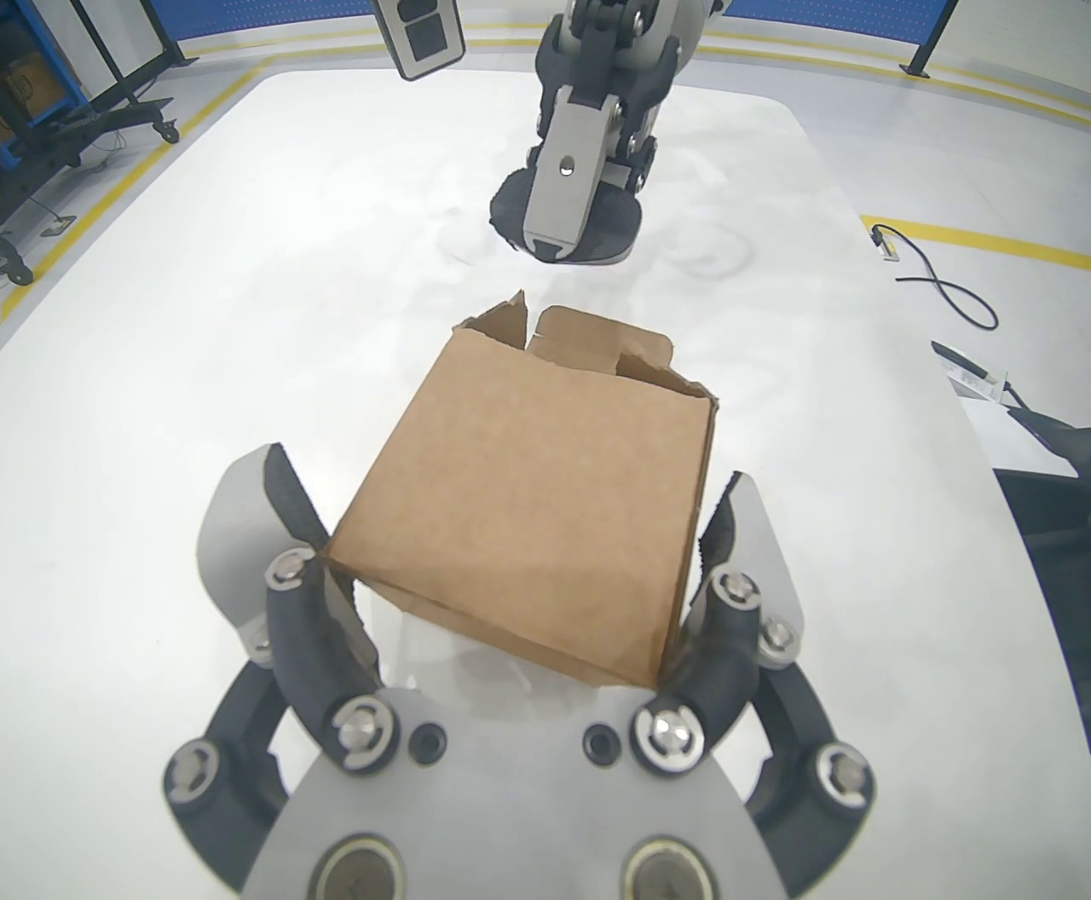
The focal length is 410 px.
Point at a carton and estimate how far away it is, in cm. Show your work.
Position in the image: (528, 496)
Opposite edges: (399, 422), (695, 536)
Apparent span = √((695 − 399)² + (536 − 422)²) = 317 px
Actual span ≈ 8.0 cm
Distance from the camera = focal length × actual span / apparent span = 410 × 8.0 / 317 = 10.3 cm
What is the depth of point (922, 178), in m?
1.44
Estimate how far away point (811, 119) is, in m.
1.67
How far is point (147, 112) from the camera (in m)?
1.62
